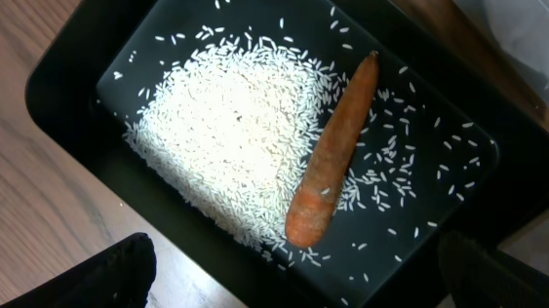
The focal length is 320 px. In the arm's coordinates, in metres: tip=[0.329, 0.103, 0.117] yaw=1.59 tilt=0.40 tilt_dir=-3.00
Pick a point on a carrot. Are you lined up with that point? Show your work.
Carrot: pixel (315, 200)
Where the gripper would land: (302, 181)
Offset right in the image ≈ 0.008 m
Offset up in the image ≈ -0.010 m
Image right, in the arm's axes = (cos(yaw), sin(yaw)) = (cos(1.59), sin(1.59)) = (-0.019, 1.000)
Image up, in the arm's axes = (-sin(yaw), cos(yaw)) = (-1.000, -0.019)
Move = offset right × image right + offset up × image up = 0.008 × (-0.019, 1.000) + (-0.010) × (-1.000, -0.019) = (0.010, 0.008) m
New position = tip + move = (0.329, 0.103) + (0.010, 0.008) = (0.339, 0.111) m
Length of the move = √(0.010² + 0.008²) = 0.013 m
Lined up (within 0.02 m)? 0.013 < 0.02, so yes
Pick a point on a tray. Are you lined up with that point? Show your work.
Tray: pixel (135, 13)
Where the gripper would land: (302, 181)
Offset right in the image ≈ -0.116 m
Offset up in the image ≈ 0.110 m
Image right, in the arm's axes = (cos(yaw), sin(yaw)) = (cos(1.59), sin(1.59)) = (-0.019, 1.000)
Image up, in the arm's axes = (-sin(yaw), cos(yaw)) = (-1.000, -0.019)
Move = offset right × image right + offset up × image up = -0.116 × (-0.019, 1.000) + 0.110 × (-1.000, -0.019) = (-0.108, -0.118) m
New position = tip + move = (0.329, 0.103) + (-0.108, -0.118) = (0.221, -0.015) m
Length of the move = √((-0.108)² + (-0.118)²) = 0.160 m
Lined up (within 0.02 m)? 0.160 ≥ 0.02, so no
